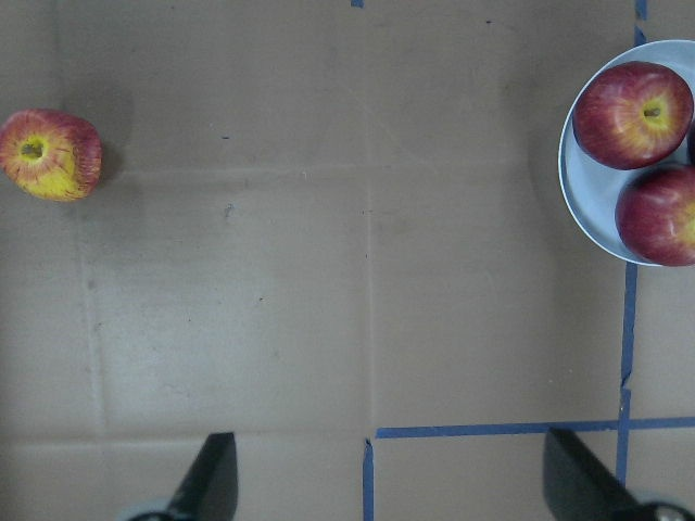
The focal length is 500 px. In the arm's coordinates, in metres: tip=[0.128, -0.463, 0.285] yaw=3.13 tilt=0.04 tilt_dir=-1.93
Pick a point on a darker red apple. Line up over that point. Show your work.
Darker red apple: at (633, 113)
Spot straight below the gripper: (362, 305)
Gap right in the picture: about 0.192 m
Gap up in the picture: about 0.145 m
Picture right, in the arm's axes = (cos(yaw), sin(yaw)) = (cos(3.13), sin(3.13)) = (-1.000, 0.012)
Picture up, in the arm's axes = (-sin(yaw), cos(yaw)) = (-0.012, -1.000)
Move = gap right * picture right + gap up * picture up = 0.192 * (-1.000, 0.012) + 0.145 * (-0.012, -1.000) = (-0.194, -0.143) m
Target = tip + move = (0.128, -0.463) + (-0.194, -0.143) = (-0.066, -0.606) m
Distance to move = sqrt((-0.194)^2 + (-0.143)^2) = 0.241 m
Already lined up (within 0.02 m)? 0.241 >= 0.02, so no
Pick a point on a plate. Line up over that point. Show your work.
Plate: at (592, 185)
Spot straight below the gripper: (362, 305)
Gap right in the picture: about 0.195 m
Gap up in the picture: about 0.100 m
Picture right, in the arm's axes = (cos(yaw), sin(yaw)) = (cos(3.13), sin(3.13)) = (-1.000, 0.012)
Picture up, in the arm's axes = (-sin(yaw), cos(yaw)) = (-0.012, -1.000)
Move = gap right * picture right + gap up * picture up = 0.195 * (-1.000, 0.012) + 0.100 * (-0.012, -1.000) = (-0.196, -0.098) m
Target = tip + move = (0.128, -0.463) + (-0.196, -0.098) = (-0.068, -0.561) m
Distance to move = sqrt((-0.196)^2 + (-0.098)^2) = 0.219 m
Already lined up (within 0.02 m)? 0.219 >= 0.02, so no
